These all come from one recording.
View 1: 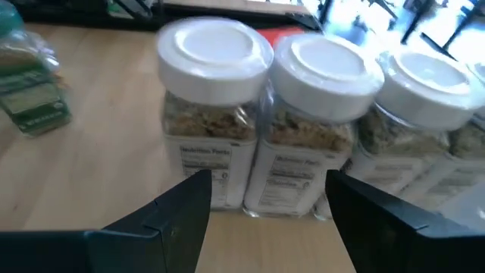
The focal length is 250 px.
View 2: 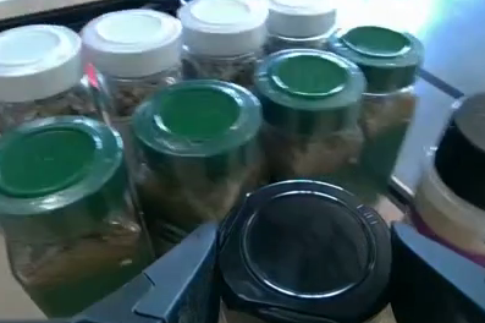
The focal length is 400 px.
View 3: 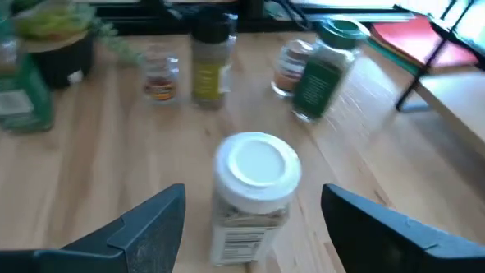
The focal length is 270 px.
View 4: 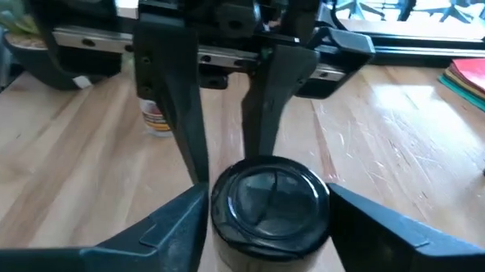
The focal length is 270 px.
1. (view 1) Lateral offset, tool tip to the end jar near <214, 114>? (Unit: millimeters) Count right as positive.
-23
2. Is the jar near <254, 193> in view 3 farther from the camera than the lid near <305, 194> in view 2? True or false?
true
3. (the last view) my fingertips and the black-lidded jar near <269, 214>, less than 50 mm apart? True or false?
true
